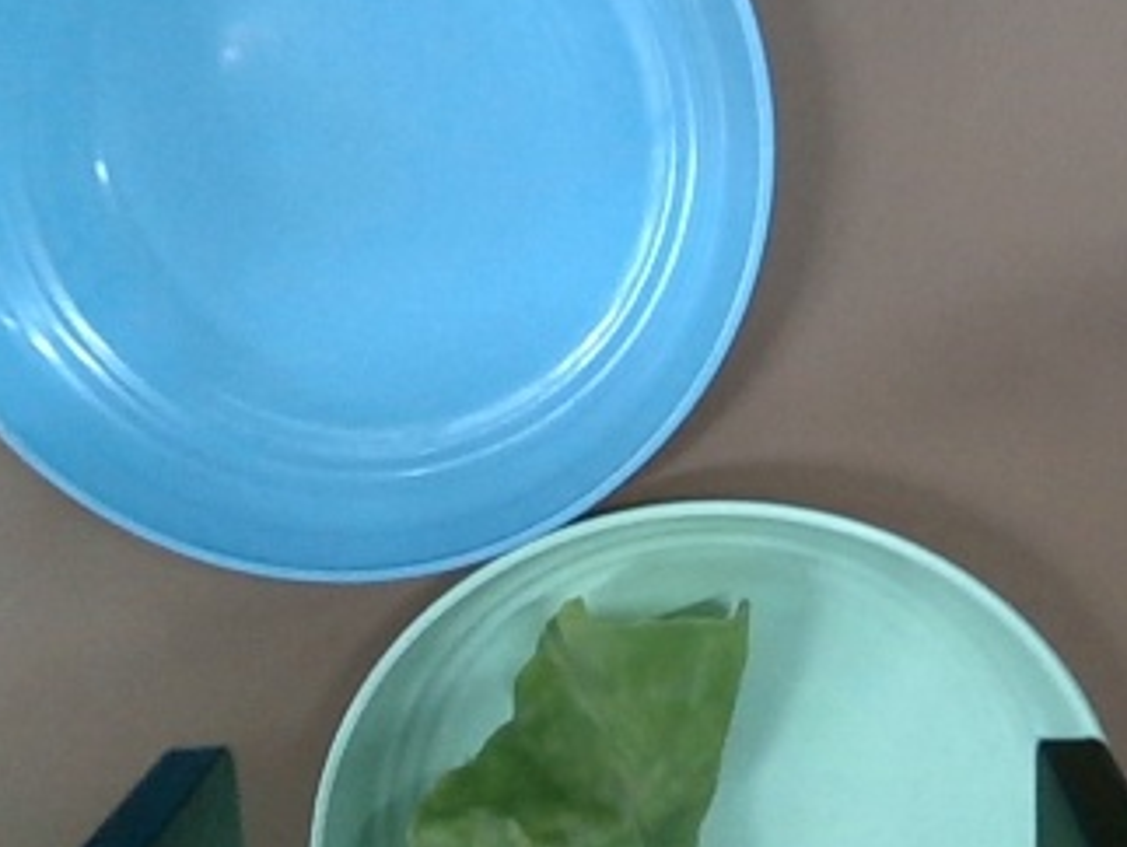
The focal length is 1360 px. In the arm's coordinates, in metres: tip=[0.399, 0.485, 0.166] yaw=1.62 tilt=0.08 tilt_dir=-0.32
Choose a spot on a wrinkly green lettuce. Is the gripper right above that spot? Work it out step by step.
Wrinkly green lettuce: pixel (589, 792)
Going straight down, the gripper lands at: (692, 417)
Offset right in the picture ≈ -0.025 m
Offset up in the picture ≈ -0.091 m
Picture right, in the arm's axes = (cos(yaw), sin(yaw)) = (cos(1.62), sin(1.62)) = (-0.049, 0.999)
Picture up, in the arm's axes = (-sin(yaw), cos(yaw)) = (-0.999, -0.049)
Move = offset right × picture right + offset up × picture up = -0.025 × (-0.049, 0.999) + (-0.091) × (-0.999, -0.049) = (0.092, -0.021) m
Goal = tip + move = (0.399, 0.485) + (0.092, -0.021) = (0.491, 0.464) m
Length of the move = √(0.092² + (-0.021)²) = 0.094 m
Lined up (within 0.02 m)? 0.094 ≥ 0.02, so no
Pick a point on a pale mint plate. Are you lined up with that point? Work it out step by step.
Pale mint plate: pixel (915, 827)
Going straight down, the gripper lands at: (692, 417)
Offset right in the picture ≈ 0.054 m
Offset up in the picture ≈ -0.115 m
Picture right, in the arm's axes = (cos(yaw), sin(yaw)) = (cos(1.62), sin(1.62)) = (-0.049, 0.999)
Picture up, in the arm's axes = (-sin(yaw), cos(yaw)) = (-0.999, -0.049)
Move = offset right × picture right + offset up × picture up = 0.054 × (-0.049, 0.999) + (-0.115) × (-0.999, -0.049) = (0.112, 0.060) m
Goal = tip + move = (0.399, 0.485) + (0.112, 0.060) = (0.511, 0.545) m
Length of the move = √(0.112² + 0.060²) = 0.127 m
Lined up (within 0.02 m)? 0.127 ≥ 0.02, so no
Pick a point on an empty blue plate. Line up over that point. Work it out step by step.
Empty blue plate: pixel (320, 106)
Going straight down, the gripper lands at: (692, 417)
Offset right in the picture ≈ -0.086 m
Offset up in the picture ≈ 0.068 m
Picture right, in the arm's axes = (cos(yaw), sin(yaw)) = (cos(1.62), sin(1.62)) = (-0.049, 0.999)
Picture up, in the arm's axes = (-sin(yaw), cos(yaw)) = (-0.999, -0.049)
Move = offset right × picture right + offset up × picture up = -0.086 × (-0.049, 0.999) + 0.068 × (-0.999, -0.049) = (-0.064, -0.089) m
Goal = tip + move = (0.399, 0.485) + (-0.064, -0.089) = (0.335, 0.396) m
Length of the move = √((-0.064)² + (-0.089)²) = 0.110 m
Lined up to begin with (within 0.02 m)? 0.110 ≥ 0.02, so no
